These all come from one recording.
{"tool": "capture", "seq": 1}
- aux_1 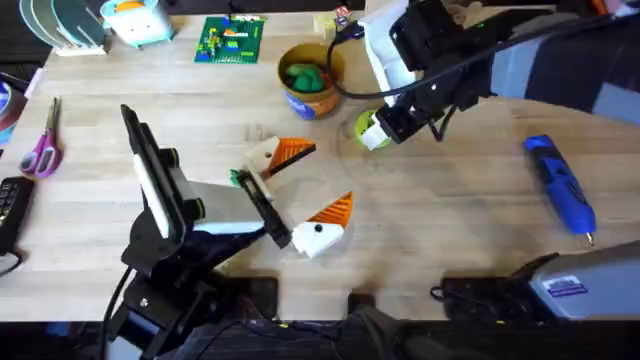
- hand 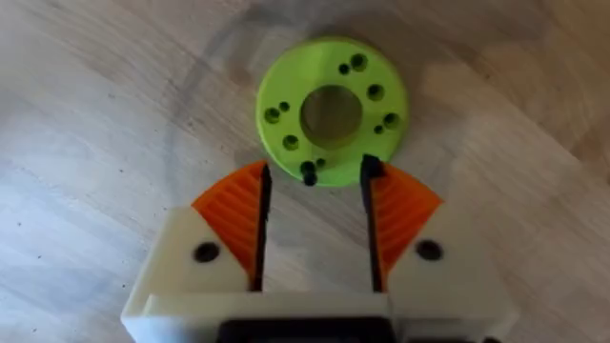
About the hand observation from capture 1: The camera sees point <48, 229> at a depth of 25.4 cm.
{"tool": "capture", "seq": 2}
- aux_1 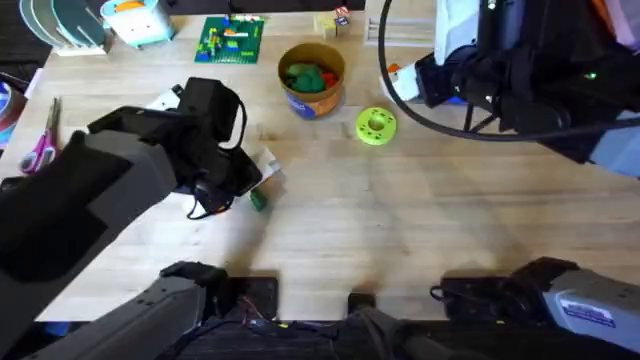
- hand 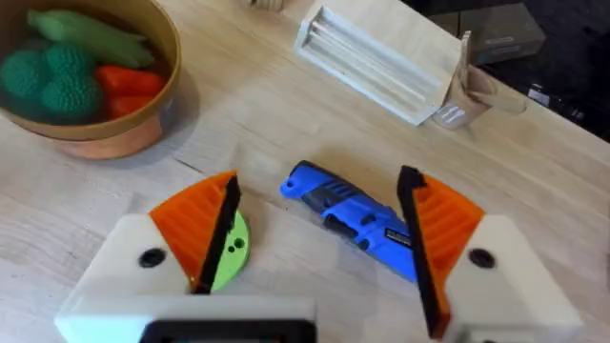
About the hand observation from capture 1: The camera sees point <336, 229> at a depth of 24.7 cm.
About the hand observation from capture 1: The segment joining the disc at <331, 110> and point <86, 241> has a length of 20.2 cm.
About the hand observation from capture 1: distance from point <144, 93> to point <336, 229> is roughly 15.6 cm
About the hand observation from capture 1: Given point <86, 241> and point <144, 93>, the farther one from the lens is point <86, 241>.
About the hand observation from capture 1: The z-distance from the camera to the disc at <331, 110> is 21.4 cm.
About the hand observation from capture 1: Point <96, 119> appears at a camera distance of 22.7 cm.
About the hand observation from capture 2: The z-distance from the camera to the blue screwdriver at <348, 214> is 33.3 cm.
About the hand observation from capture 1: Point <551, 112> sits 21.8 cm from the camera.
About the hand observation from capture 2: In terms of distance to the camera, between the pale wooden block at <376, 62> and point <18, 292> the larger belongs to the pale wooden block at <376, 62>.
